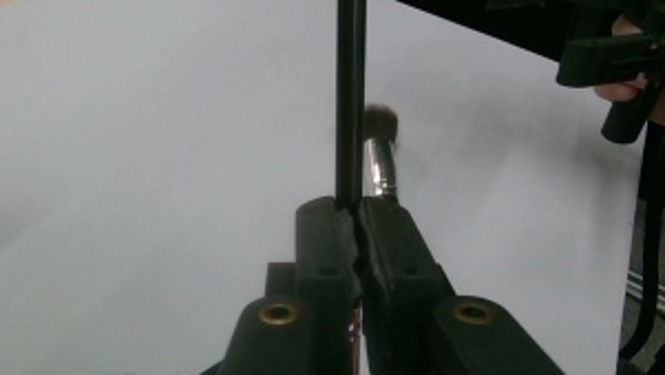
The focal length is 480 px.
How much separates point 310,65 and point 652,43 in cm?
24.0

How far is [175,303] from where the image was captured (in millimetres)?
220

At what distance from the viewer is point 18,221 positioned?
0.765 ft

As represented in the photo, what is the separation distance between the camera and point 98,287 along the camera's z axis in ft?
0.710

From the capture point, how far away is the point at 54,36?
35.9 cm

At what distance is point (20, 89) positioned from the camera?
12.06 inches

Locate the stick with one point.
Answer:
(350, 65)

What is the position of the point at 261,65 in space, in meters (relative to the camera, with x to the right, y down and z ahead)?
(-0.058, -0.099, 0.389)

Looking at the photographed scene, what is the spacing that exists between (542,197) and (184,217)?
23.9 centimetres

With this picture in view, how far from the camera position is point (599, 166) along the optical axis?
38.1 centimetres

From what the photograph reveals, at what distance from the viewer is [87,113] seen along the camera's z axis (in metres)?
0.304

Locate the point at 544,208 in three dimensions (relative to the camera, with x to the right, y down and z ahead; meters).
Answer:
(0.142, 0.014, 0.330)

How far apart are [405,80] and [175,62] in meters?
0.190

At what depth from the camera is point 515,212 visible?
1.049 feet

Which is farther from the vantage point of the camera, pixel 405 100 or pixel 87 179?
pixel 405 100

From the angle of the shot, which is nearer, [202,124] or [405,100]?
[202,124]

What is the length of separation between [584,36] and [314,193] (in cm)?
20.4
